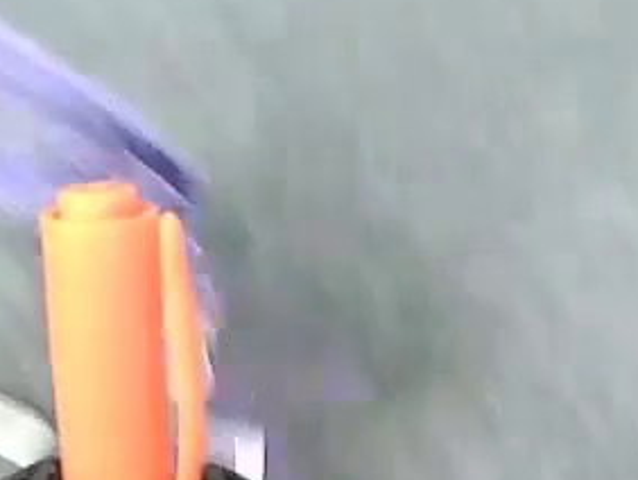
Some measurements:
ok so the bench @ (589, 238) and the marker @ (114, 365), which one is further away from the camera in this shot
the bench
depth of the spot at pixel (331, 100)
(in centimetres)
42.4 centimetres
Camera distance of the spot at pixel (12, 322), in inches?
14.5 inches
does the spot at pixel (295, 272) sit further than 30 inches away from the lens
no
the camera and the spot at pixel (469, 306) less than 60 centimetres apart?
yes
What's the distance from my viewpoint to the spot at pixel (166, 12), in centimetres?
44.6 centimetres
